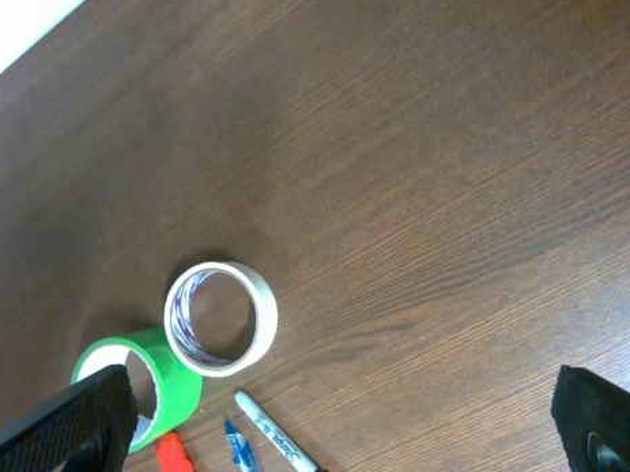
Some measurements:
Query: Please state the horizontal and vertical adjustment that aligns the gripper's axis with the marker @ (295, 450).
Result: left: 4.2 cm / down: 23.0 cm
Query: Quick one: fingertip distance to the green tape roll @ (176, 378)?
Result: about 29.8 cm
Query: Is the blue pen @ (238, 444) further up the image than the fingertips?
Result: no
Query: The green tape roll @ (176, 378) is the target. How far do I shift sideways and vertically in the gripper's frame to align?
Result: left: 13.7 cm / down: 18.3 cm
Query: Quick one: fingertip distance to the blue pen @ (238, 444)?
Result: about 31.2 cm
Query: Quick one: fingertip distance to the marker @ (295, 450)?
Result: about 28.7 cm
